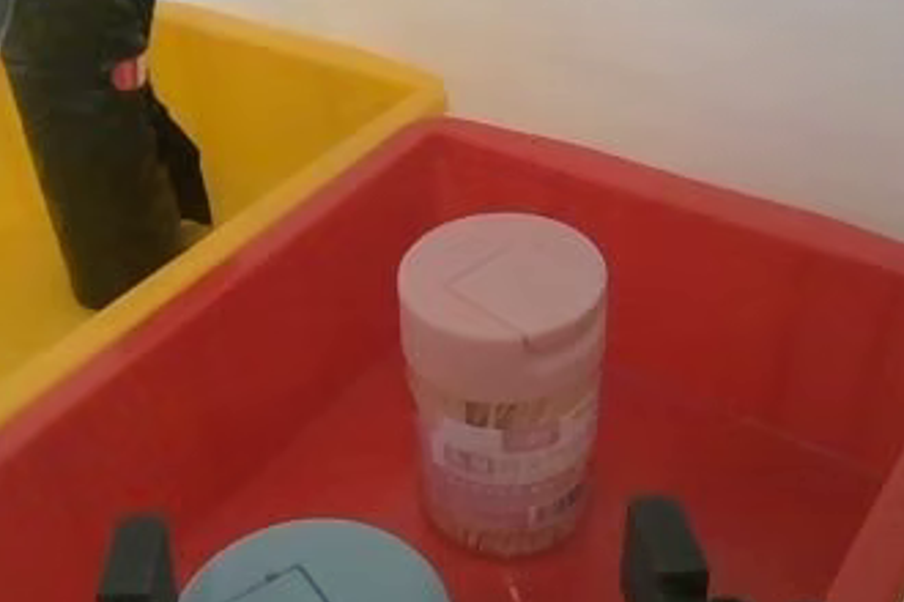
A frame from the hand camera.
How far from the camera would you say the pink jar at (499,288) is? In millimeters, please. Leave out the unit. 249
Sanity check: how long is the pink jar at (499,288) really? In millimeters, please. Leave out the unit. 88
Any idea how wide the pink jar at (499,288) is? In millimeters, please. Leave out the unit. 44
